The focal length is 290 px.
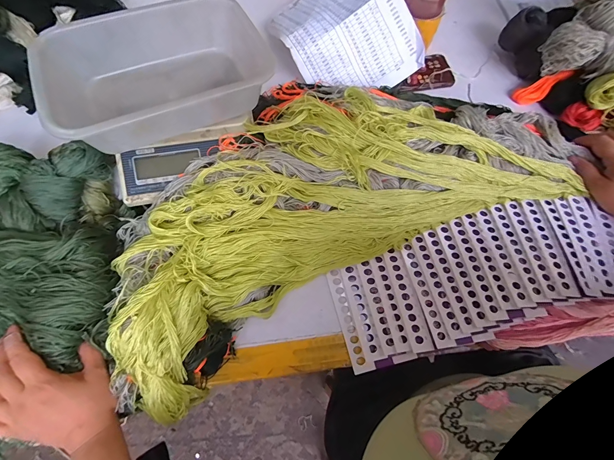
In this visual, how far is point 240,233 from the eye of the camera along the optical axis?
0.392 m

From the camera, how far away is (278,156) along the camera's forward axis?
1.302 ft

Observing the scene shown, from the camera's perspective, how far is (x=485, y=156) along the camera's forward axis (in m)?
0.418

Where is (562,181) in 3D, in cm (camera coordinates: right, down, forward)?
(36.4, -7.0, 42.7)

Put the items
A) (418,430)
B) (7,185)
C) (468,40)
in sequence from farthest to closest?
(468,40), (7,185), (418,430)

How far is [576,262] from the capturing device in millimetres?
385

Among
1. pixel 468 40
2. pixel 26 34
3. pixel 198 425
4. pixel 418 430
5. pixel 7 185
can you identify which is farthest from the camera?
pixel 198 425

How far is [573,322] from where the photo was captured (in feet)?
1.301

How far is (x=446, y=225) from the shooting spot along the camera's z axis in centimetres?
42.6

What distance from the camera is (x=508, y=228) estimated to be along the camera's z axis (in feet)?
1.360

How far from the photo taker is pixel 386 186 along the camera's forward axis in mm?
410

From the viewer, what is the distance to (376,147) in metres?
0.410

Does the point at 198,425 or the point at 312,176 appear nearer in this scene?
the point at 312,176

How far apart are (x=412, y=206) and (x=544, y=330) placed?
24.0cm

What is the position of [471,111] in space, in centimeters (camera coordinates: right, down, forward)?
(24.3, -17.6, 43.7)

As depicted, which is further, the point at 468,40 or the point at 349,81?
the point at 468,40

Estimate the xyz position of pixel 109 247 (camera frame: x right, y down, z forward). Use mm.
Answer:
(-272, 23, 394)

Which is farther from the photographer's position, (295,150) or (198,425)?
(198,425)

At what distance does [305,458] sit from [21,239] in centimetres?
92.4

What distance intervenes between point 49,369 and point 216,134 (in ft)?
1.172

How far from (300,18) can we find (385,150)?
1.045 ft

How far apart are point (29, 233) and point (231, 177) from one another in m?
0.262

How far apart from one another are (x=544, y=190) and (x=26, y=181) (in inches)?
27.66
